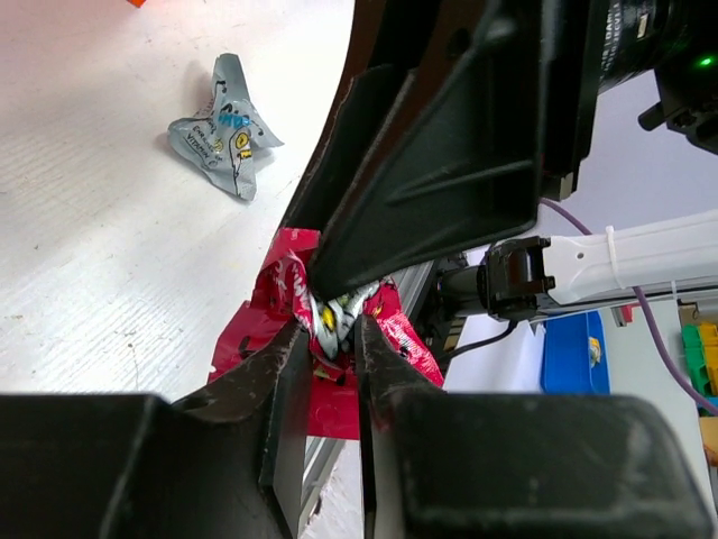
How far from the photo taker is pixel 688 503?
0.096 feet

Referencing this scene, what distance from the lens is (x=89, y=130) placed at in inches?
10.38

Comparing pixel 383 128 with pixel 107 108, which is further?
pixel 107 108

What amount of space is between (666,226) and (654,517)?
0.472 metres

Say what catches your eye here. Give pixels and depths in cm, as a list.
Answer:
- red wrapper [267, 301]: 14.0 cm

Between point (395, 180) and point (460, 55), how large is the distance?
0.119 feet

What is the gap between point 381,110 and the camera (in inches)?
5.90

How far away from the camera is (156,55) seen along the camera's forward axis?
1.019 ft

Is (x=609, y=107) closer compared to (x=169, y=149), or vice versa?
(x=169, y=149)

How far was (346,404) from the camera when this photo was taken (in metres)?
0.145

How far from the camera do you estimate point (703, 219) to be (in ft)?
1.277

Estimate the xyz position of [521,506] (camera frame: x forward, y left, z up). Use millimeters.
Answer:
(29, -11, -16)

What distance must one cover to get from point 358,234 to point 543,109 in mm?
64

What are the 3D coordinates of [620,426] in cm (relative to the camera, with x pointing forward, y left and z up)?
(3.2, -2.0, -1.1)

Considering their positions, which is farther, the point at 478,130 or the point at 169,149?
the point at 169,149

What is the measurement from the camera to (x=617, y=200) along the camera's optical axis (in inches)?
27.61

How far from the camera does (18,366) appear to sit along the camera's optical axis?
216mm

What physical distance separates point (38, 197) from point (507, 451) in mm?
278
